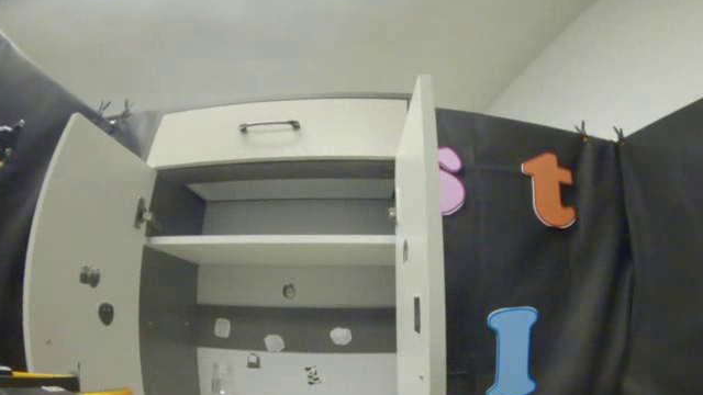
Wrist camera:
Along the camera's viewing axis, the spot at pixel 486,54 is 216.0 centimeters out.
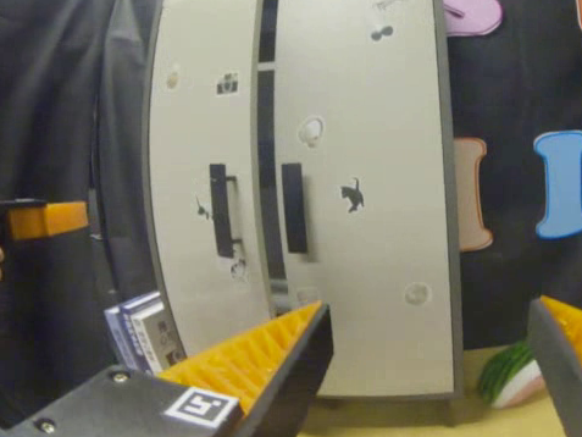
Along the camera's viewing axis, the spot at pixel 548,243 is 83.0 centimeters out.
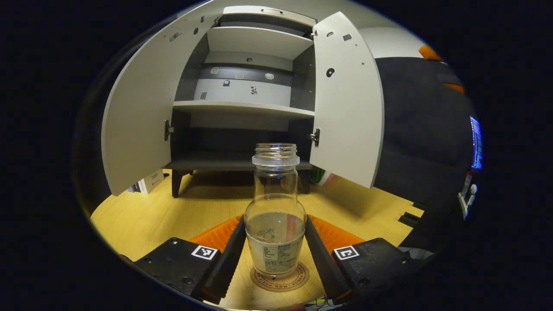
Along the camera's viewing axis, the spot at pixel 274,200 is 10.5 centimeters out.
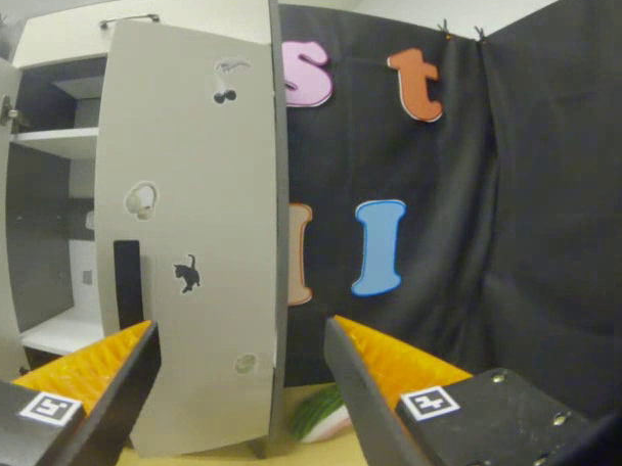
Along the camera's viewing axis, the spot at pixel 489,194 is 100.3 centimeters out.
